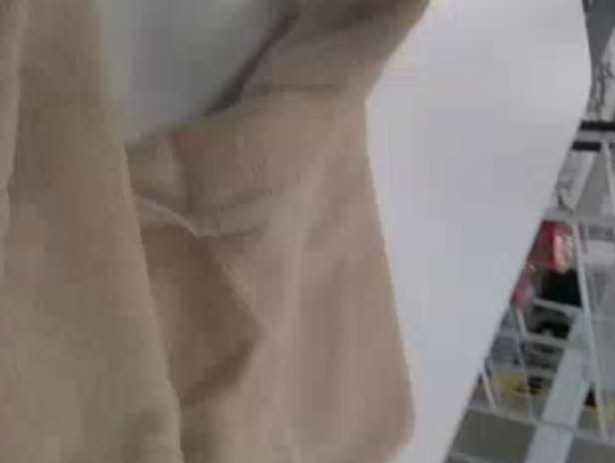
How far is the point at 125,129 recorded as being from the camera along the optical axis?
32.1cm

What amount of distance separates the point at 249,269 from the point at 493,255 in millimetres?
379

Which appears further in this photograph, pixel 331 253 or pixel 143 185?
pixel 331 253

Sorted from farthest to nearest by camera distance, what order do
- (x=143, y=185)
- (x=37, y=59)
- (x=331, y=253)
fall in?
(x=331, y=253) → (x=143, y=185) → (x=37, y=59)

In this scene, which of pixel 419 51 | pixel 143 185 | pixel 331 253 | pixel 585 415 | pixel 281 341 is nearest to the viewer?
pixel 143 185

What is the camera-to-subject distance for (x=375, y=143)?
1.620 ft

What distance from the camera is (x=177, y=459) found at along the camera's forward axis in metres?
0.323

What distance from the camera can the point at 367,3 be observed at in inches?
13.80

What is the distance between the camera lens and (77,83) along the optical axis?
0.874 ft

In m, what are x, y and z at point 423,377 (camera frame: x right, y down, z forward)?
(0.083, 0.105, 0.582)

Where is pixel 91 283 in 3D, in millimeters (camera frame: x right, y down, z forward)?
(-76, 18, 277)

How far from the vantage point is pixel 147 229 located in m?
0.321

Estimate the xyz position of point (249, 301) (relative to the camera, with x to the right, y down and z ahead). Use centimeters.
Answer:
(-2.6, 3.0, 34.8)

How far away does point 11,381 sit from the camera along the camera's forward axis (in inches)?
10.60

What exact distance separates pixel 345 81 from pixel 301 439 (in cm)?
19.4

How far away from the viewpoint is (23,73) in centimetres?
25.3

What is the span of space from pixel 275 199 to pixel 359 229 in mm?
121

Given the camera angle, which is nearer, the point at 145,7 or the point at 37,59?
the point at 37,59

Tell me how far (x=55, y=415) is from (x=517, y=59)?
0.535m

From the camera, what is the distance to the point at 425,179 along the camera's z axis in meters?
0.559

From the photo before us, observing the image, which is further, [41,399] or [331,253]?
[331,253]

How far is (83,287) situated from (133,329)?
27mm

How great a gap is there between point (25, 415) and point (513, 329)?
6.766 ft
